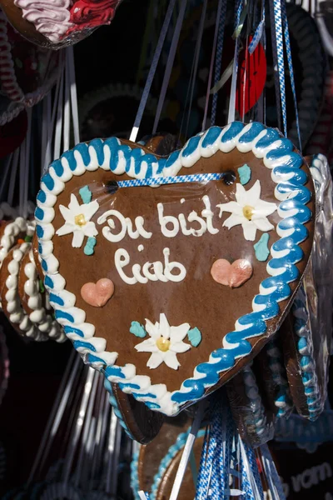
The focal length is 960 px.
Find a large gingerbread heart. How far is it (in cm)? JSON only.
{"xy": [175, 255], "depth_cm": 65.9}
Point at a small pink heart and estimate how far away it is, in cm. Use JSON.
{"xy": [231, 272], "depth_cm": 63.4}
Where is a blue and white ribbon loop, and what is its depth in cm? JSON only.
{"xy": [171, 180], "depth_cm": 65.9}
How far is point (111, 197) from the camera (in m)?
0.687
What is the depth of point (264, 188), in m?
0.626
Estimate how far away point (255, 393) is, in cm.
70.9
